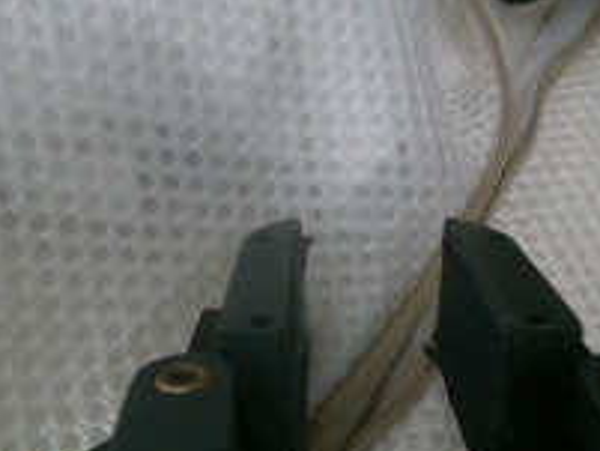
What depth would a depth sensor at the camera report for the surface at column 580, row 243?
Roughly 133 mm from the viewpoint.

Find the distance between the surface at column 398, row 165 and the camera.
Depth: 113 mm.

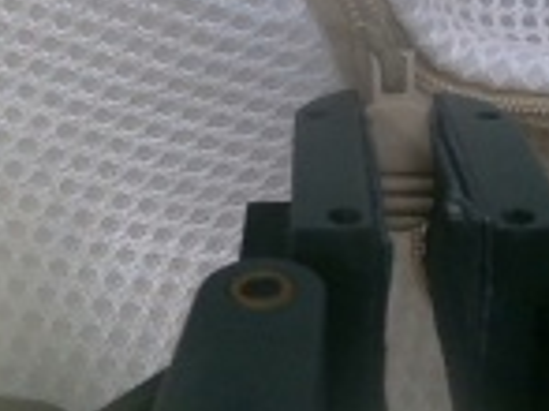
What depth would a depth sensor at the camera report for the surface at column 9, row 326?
Roughly 109 mm from the viewpoint.

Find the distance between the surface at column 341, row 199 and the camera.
Depth: 77 mm.

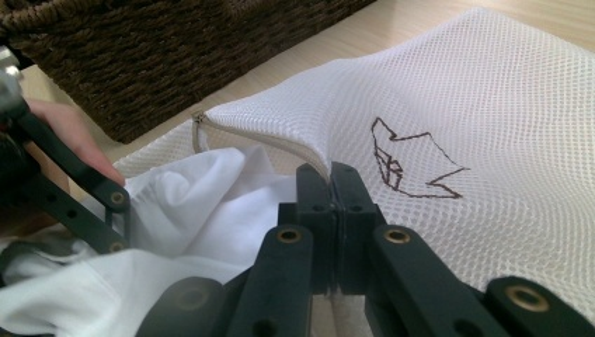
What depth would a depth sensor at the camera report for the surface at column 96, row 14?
Roughly 210 mm from the viewpoint.

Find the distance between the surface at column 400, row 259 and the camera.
Depth: 63 mm.

